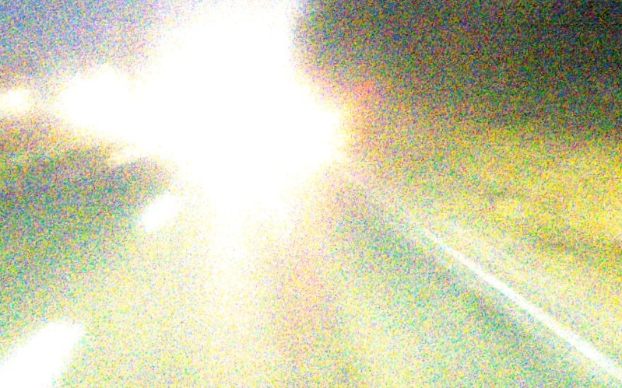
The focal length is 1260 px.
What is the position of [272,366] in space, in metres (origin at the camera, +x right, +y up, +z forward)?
(-0.22, -0.95, 7.35)

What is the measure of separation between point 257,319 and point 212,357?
4.37ft

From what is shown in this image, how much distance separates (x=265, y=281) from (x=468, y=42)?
33.9 meters

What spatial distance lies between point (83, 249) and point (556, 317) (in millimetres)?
5362

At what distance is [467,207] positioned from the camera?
52.8 ft

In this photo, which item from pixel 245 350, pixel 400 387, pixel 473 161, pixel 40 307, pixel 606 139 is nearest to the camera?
pixel 400 387

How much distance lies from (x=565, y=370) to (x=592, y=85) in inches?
834

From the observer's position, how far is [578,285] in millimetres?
10283

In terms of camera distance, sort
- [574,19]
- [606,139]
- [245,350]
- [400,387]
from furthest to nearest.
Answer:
[574,19] > [606,139] > [245,350] > [400,387]

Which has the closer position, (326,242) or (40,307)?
(40,307)

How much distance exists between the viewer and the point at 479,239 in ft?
46.0

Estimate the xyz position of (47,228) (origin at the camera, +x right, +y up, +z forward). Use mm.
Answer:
(-3214, -401, 15351)

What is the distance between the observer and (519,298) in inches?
409

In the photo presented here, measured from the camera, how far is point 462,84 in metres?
42.2

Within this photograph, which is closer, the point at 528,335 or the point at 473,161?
the point at 528,335

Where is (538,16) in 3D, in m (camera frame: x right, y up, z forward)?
(5.63, 4.19, 31.00)

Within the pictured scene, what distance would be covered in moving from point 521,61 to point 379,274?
24.1 metres

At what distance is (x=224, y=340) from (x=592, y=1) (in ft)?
68.2

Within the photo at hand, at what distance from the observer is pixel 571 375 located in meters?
7.33

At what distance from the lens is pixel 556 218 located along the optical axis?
14429mm

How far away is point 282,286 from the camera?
10.5 m

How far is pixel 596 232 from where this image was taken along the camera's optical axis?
13.8 metres

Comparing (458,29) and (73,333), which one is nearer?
(73,333)
